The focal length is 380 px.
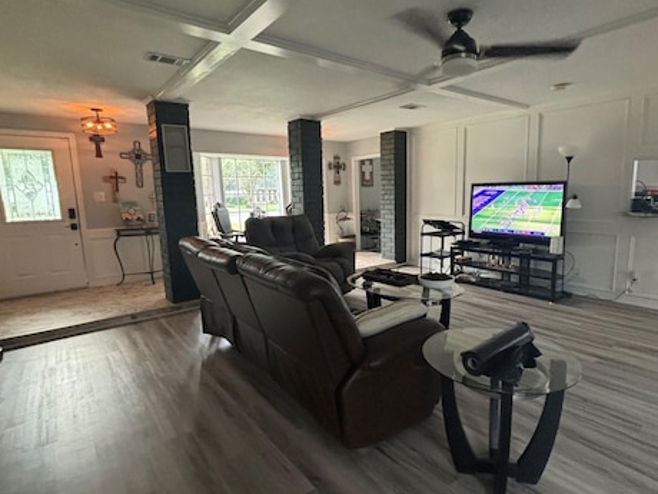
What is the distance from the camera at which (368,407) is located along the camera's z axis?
1.83 meters

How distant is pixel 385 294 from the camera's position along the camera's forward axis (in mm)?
3174

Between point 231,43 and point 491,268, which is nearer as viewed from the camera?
point 231,43

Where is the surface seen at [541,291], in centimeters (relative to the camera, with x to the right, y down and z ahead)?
(262, 54, 442)

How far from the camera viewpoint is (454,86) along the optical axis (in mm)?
3679

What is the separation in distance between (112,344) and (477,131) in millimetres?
5047

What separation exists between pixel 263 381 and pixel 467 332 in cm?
144

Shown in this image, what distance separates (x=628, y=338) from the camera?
303 cm

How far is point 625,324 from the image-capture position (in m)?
3.34

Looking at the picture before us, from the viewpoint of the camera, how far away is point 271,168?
724 cm

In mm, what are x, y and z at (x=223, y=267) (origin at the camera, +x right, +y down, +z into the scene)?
(-624, 120, 2365)

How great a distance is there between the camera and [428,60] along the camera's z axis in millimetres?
3011

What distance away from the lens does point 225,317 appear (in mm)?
3027

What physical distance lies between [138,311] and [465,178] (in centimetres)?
459

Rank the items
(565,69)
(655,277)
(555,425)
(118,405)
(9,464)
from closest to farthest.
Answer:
(555,425) → (9,464) → (118,405) → (565,69) → (655,277)

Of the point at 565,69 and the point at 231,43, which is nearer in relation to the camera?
the point at 231,43

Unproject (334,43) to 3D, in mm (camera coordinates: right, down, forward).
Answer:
(51, -1460, 2706)

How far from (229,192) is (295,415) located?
522 cm

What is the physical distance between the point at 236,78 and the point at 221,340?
236 centimetres

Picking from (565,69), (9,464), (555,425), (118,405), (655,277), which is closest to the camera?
(555,425)

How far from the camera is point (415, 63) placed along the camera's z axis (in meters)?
3.09

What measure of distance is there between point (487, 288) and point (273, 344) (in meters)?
3.42
